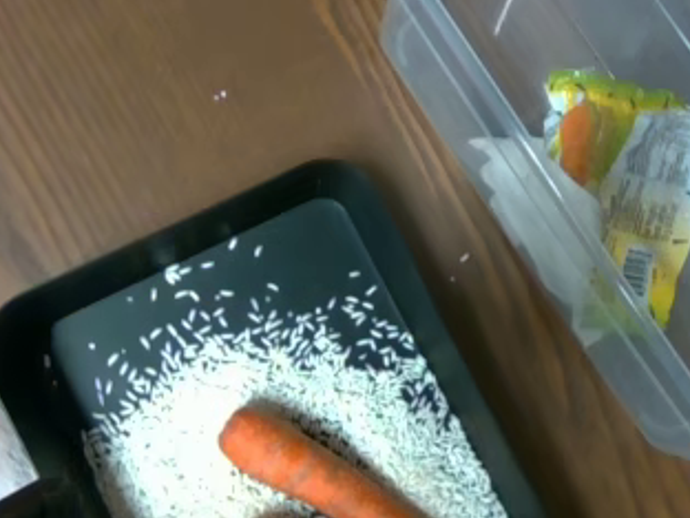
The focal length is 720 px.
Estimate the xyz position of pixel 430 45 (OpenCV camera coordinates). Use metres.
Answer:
(0.040, -0.099, 0.330)

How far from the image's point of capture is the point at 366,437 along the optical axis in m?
0.369

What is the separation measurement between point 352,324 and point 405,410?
5.3cm

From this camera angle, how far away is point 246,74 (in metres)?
0.398

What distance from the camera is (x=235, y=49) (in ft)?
1.311

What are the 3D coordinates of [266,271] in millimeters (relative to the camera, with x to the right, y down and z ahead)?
(-39, 6, 378)

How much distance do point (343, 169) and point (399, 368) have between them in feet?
0.353

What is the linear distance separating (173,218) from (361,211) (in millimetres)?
96

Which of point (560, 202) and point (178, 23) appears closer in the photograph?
point (560, 202)

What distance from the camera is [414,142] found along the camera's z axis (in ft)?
1.318

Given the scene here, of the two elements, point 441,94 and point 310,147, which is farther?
point 310,147

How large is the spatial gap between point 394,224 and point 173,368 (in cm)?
13.1

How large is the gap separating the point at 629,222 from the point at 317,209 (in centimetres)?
16.8

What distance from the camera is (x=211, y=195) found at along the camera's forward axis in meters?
0.385

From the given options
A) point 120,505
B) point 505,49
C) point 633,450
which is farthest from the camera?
point 505,49

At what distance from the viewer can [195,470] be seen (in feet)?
1.176

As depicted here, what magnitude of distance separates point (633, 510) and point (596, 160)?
194 millimetres

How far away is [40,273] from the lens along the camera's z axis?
371 millimetres

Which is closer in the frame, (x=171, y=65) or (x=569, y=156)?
(x=569, y=156)

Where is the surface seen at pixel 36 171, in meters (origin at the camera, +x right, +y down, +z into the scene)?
(-0.153, -0.044, 0.378)

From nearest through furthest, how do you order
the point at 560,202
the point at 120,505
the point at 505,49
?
1. the point at 560,202
2. the point at 120,505
3. the point at 505,49

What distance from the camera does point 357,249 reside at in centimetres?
38.4

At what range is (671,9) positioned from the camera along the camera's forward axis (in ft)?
1.164
